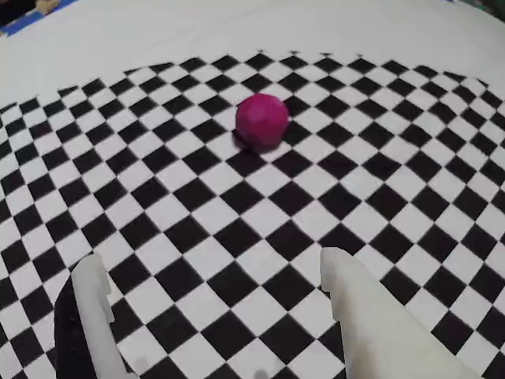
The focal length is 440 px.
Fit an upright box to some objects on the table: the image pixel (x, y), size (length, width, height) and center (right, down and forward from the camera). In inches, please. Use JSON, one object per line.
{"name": "magenta ball", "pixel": [262, 120], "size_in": [1.2, 0.8, 1.2], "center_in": [0.2, -1.5, 10.5]}

